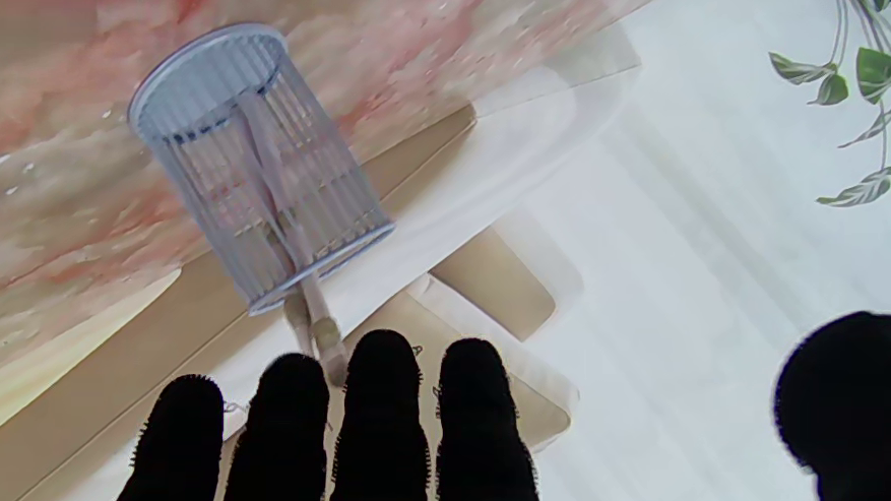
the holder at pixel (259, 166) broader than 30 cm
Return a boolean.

False

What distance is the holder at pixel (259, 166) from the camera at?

Approx. 25.7 cm.

